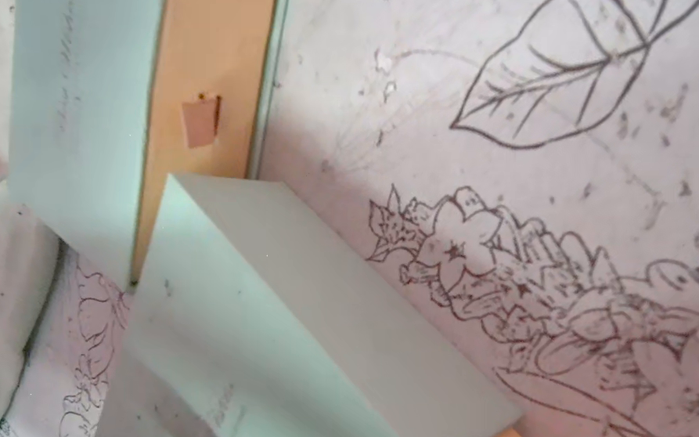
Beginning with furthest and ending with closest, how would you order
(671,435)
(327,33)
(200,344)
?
(327,33), (200,344), (671,435)

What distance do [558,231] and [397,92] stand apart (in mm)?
51

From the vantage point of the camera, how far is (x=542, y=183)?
0.105m

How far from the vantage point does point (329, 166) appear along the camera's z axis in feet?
0.476

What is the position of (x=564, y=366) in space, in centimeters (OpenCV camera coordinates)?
(4.4, 2.8, 10.0)

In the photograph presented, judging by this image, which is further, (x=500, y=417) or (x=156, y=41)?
(x=156, y=41)

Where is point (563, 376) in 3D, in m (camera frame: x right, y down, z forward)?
(0.044, 0.030, 0.100)

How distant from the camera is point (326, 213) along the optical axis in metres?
0.146

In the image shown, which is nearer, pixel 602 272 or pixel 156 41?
pixel 602 272

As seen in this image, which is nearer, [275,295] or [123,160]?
[275,295]

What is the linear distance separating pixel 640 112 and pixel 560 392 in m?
0.052

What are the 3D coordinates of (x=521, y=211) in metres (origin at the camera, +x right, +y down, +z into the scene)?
(0.036, -0.001, 0.108)

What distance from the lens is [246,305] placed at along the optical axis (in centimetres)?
11.2

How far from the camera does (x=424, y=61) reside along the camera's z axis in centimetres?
12.5

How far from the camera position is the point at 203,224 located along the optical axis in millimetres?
122

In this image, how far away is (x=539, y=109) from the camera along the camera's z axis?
106 millimetres

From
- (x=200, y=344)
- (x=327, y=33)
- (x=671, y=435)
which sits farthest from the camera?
(x=327, y=33)

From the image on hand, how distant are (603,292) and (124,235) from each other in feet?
0.382

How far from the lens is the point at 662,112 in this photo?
0.297 feet

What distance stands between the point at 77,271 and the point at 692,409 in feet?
0.812

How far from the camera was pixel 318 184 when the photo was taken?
14.8 centimetres

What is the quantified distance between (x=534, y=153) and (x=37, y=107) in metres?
0.154

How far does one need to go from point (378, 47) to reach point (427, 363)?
0.073m
